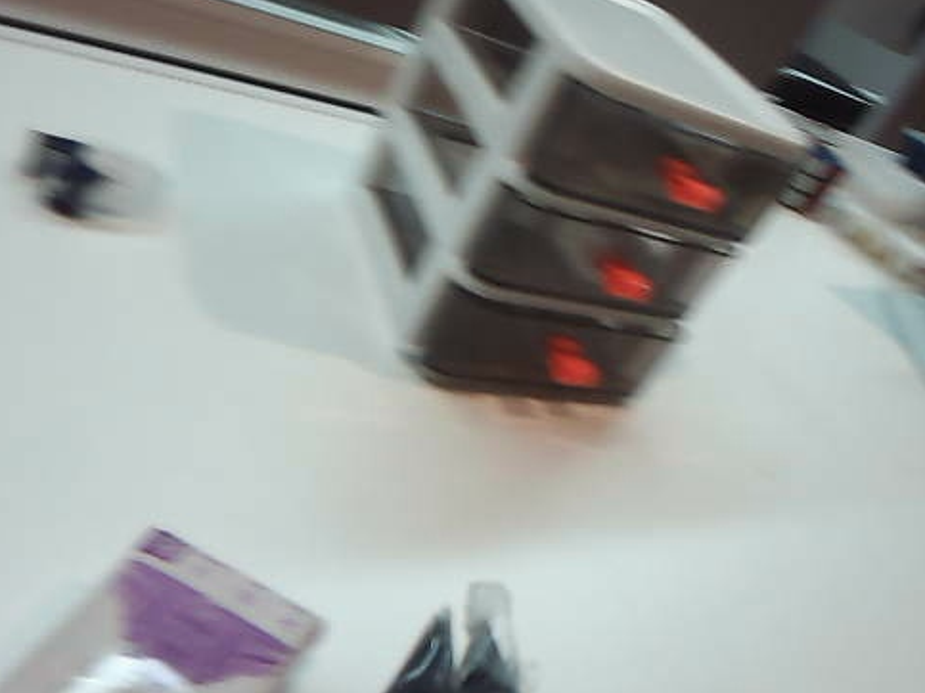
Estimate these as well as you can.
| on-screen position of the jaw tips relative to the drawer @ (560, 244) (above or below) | below |
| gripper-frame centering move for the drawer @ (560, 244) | right 0.012 metres, then down 0.077 metres |
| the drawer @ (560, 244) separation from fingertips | 0.280 metres |
